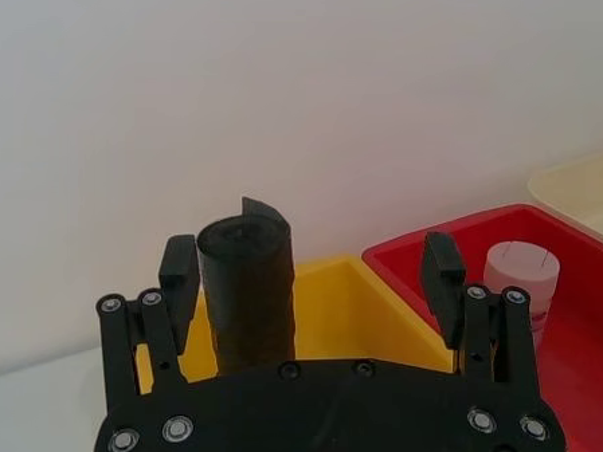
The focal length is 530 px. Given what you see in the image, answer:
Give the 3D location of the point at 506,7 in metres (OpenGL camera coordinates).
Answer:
(0.184, 0.196, -0.460)

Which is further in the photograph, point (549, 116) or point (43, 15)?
point (549, 116)

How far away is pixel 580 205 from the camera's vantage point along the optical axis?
590 mm

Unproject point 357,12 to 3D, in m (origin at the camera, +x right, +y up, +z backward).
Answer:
(0.044, 0.168, -0.407)

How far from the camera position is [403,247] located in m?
0.46

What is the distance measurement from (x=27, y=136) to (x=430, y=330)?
0.30 m

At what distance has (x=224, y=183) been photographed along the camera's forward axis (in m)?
0.43

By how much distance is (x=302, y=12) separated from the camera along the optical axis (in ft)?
1.28

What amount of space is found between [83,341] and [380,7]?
0.37 metres

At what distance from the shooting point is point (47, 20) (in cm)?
32.8

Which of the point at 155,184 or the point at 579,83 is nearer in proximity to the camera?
the point at 155,184

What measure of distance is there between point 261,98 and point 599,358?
34.7 cm

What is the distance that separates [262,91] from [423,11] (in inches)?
6.02

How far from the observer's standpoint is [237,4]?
1.213 ft

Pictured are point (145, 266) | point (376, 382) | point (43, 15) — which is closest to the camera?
point (376, 382)

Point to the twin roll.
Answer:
(250,298)

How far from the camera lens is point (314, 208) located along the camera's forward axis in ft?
1.54

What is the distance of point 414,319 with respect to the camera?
368mm
